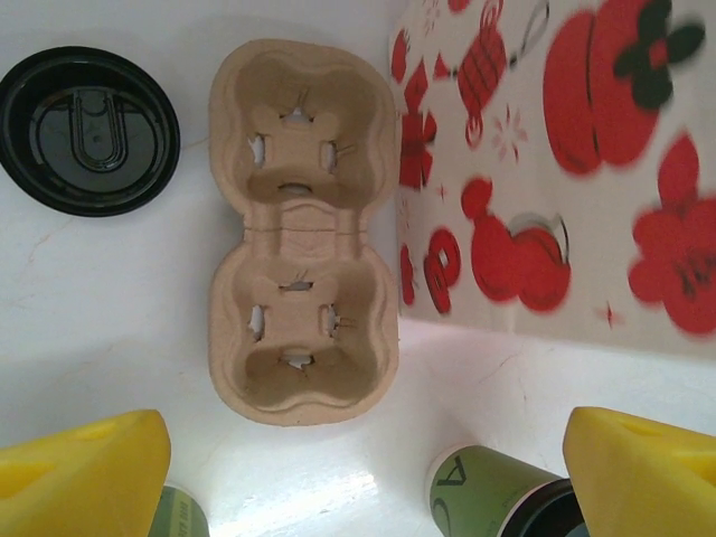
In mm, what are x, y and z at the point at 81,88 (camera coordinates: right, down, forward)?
(-156, -100, 244)

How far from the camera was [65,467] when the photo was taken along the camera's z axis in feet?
0.224

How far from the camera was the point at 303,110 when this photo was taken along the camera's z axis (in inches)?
10.77

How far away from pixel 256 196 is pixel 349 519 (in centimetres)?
22.1

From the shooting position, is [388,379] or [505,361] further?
[505,361]

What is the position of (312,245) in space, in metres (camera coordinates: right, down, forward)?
(-0.026, -0.012, 0.247)

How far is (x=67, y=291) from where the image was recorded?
24.9 cm

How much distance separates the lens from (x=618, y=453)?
7.6 centimetres

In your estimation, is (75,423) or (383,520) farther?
(383,520)

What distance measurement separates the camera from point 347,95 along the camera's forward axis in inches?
10.41

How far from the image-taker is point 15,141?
22.7 cm

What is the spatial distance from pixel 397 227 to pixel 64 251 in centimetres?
20.5

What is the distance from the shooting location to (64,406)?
24.6cm

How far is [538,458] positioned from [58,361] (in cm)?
34.0

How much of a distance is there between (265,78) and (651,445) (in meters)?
0.248

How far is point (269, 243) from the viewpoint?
0.798 ft

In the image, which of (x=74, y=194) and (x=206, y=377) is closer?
(x=74, y=194)
